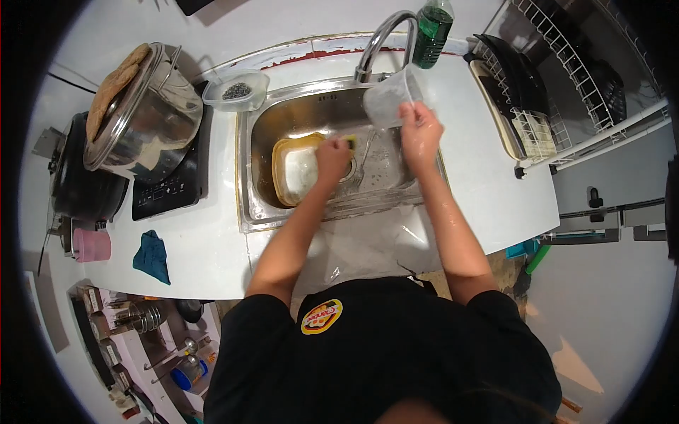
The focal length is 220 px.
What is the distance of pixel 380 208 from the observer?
0.44 meters

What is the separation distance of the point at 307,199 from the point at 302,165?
28.0cm

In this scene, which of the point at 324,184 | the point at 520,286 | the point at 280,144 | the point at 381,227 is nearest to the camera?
the point at 324,184

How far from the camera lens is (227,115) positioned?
0.47 m

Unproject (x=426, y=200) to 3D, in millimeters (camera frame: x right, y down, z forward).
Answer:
(123, -12, 333)

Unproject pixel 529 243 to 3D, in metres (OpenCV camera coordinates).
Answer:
(1.297, 0.257, 1.146)

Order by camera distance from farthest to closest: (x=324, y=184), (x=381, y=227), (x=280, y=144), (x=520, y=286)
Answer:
(x=520, y=286)
(x=280, y=144)
(x=381, y=227)
(x=324, y=184)

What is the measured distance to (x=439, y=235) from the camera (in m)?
0.32

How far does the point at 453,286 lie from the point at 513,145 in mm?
415

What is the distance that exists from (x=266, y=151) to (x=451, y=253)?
499 mm

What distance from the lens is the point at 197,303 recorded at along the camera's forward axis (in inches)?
41.17

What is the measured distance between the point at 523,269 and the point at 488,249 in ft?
4.50

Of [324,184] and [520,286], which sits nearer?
[324,184]

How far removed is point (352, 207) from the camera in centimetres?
44.9

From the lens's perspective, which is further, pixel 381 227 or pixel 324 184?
pixel 381 227

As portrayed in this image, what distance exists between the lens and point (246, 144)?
0.47 metres

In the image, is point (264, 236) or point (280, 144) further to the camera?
point (280, 144)

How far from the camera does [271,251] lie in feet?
1.10

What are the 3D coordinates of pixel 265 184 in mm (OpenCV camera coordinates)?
(-216, -61, 534)

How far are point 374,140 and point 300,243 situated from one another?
430mm

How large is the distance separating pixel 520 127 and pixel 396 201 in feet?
1.31

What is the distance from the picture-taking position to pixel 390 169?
2.098ft

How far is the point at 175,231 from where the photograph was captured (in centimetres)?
43.5
